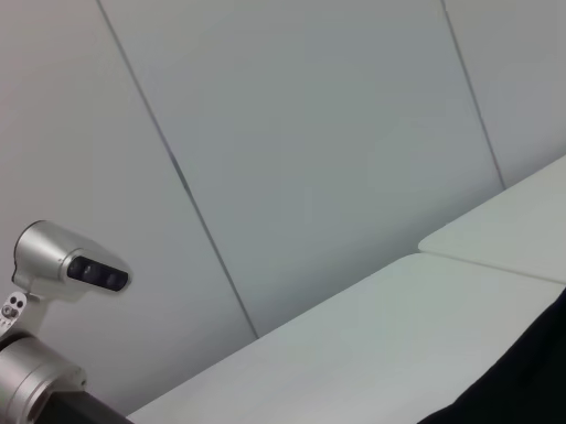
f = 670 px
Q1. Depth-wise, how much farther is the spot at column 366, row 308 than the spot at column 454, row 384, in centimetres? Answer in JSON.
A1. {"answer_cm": 20.0}

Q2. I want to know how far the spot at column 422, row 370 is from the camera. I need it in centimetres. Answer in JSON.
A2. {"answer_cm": 55.1}

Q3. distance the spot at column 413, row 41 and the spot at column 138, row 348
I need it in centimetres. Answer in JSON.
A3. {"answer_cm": 50.8}

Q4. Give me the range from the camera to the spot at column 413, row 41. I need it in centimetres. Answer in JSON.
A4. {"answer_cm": 84.7}

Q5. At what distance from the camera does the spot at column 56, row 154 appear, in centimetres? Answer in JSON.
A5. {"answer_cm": 73.8}

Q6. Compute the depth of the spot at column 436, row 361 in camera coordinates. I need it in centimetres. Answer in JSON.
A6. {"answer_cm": 55.5}

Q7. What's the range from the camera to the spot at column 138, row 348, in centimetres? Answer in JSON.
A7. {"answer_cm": 79.5}

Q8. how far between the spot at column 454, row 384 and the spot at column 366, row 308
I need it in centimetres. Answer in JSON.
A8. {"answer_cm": 20.6}

